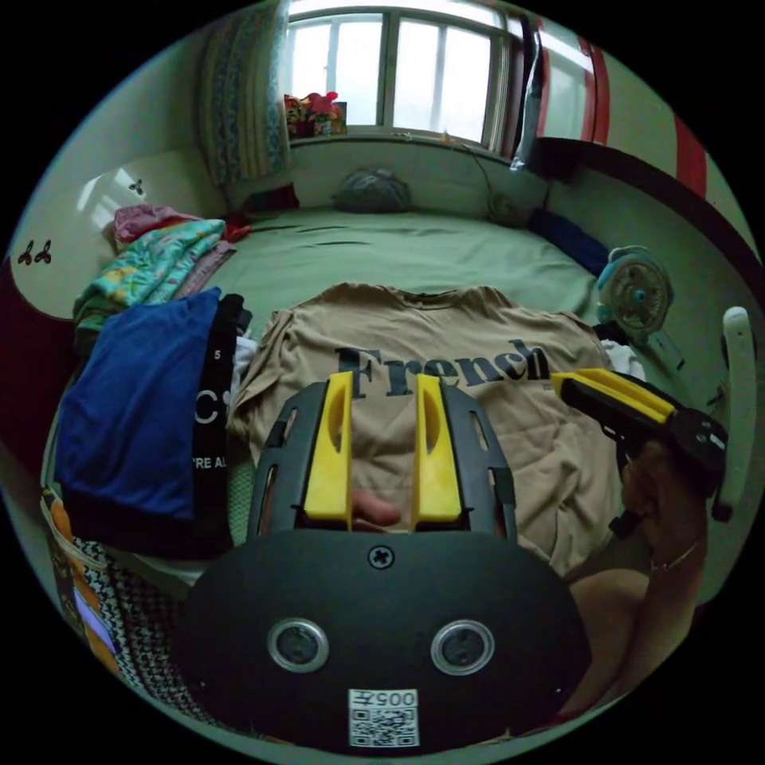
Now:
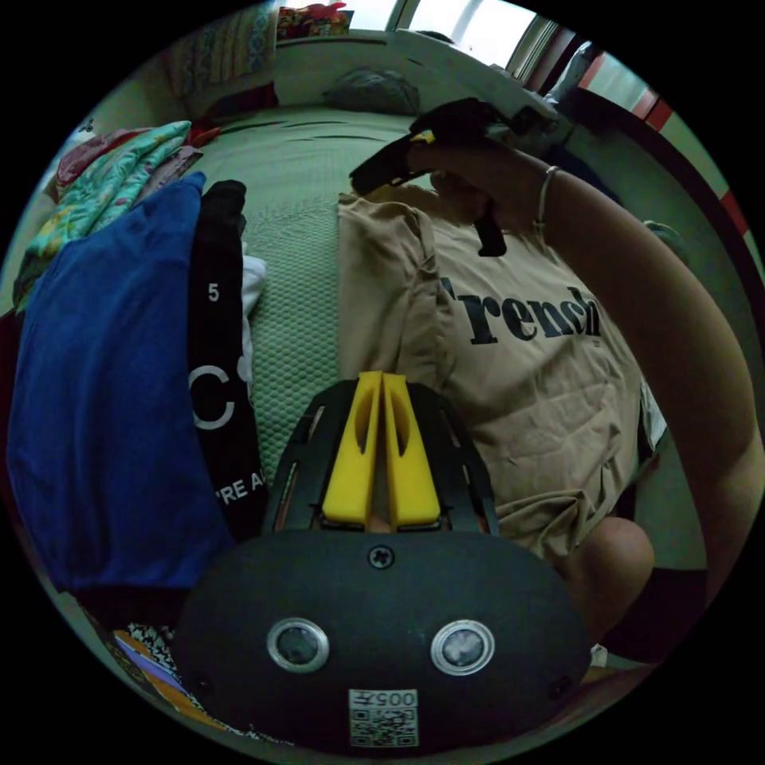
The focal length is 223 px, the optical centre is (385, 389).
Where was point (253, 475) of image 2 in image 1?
[218, 458]
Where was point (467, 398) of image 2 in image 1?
[373, 434]
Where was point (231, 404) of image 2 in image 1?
[215, 412]
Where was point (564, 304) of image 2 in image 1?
[501, 356]
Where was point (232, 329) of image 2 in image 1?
[225, 376]
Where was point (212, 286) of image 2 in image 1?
[217, 351]
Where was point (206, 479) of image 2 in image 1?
[190, 446]
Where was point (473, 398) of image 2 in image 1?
[379, 434]
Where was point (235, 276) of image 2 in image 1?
[231, 349]
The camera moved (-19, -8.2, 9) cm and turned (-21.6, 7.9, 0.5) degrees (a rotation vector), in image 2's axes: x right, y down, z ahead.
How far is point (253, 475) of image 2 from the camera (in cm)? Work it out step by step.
In image 1: (218, 458)
Lens distortion: too large to triangulate
Depth by eye: about 19.6 cm
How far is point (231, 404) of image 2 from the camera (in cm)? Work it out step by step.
In image 1: (215, 412)
Lens distortion: too large to triangulate
Depth by eye: about 17.8 cm
